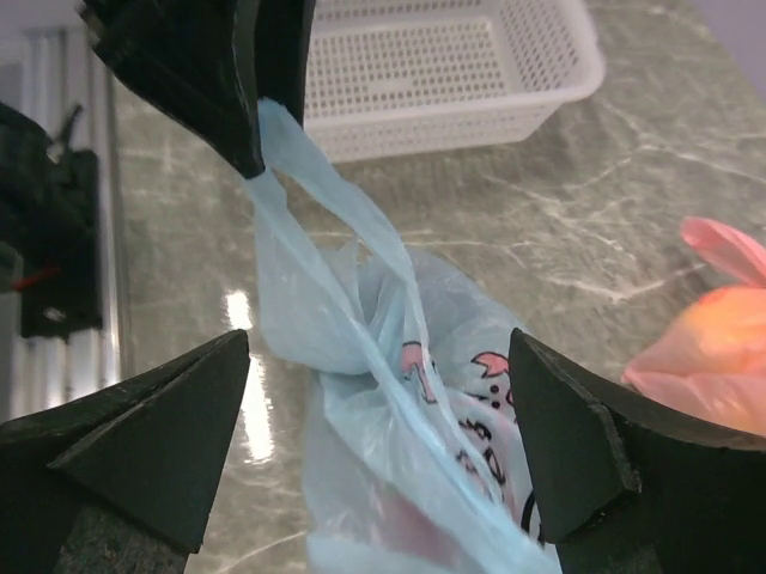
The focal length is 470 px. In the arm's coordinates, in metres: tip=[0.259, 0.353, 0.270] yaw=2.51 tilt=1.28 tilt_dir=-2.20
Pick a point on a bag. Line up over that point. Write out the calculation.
Bag: at (419, 487)
Going straight down, the gripper lands at: (383, 404)
Error right in the picture ≈ 0.019 m
Error up in the picture ≈ -0.042 m
Picture right, in the arm's axes = (cos(yaw), sin(yaw)) = (cos(2.51), sin(2.51)) = (-0.807, 0.590)
Picture up, in the arm's axes = (-sin(yaw), cos(yaw)) = (-0.590, -0.807)
Move = error right * picture right + error up * picture up = 0.019 * (-0.807, 0.590) + (-0.042) * (-0.590, -0.807) = (0.009, 0.045) m
Target = tip + move = (0.259, 0.353) + (0.009, 0.045) = (0.268, 0.398) m
Length of the move = sqrt(0.009^2 + 0.045^2) = 0.046 m
Lined up already (within 0.02 m)? 0.046 >= 0.02, so no
